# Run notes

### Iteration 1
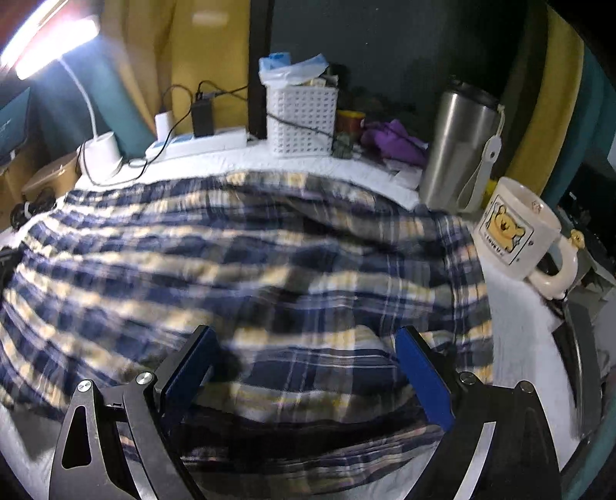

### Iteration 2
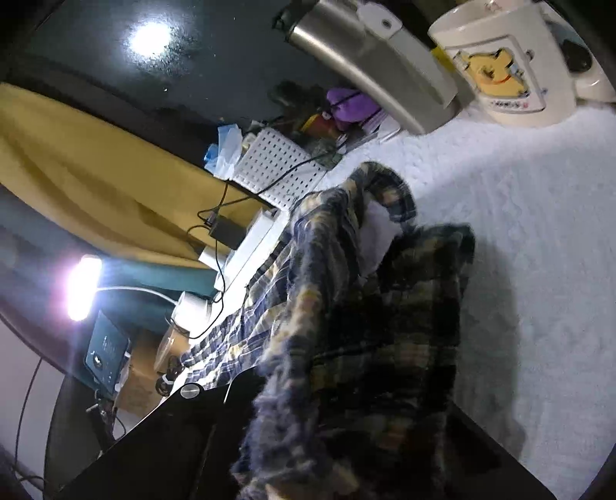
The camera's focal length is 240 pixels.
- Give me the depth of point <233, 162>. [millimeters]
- I'd say 298 mm.
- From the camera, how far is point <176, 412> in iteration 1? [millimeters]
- Its depth is about 65 mm.
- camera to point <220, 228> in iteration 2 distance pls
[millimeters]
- Point <220, 228> in iteration 2 sits about 425 mm away.
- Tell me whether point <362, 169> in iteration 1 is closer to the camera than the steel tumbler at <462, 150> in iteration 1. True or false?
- false
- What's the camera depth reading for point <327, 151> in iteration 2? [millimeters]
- Around 304 mm.
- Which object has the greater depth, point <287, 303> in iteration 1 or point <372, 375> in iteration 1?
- Point <287, 303> in iteration 1, it's more distant.
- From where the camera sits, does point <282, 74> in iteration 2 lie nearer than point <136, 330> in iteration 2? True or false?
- true
